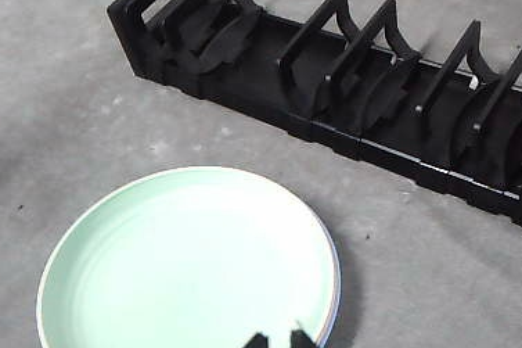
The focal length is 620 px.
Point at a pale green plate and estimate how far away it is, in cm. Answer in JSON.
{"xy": [197, 259], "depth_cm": 47.3}
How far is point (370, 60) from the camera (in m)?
0.543
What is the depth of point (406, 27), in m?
0.603
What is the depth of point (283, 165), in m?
0.526
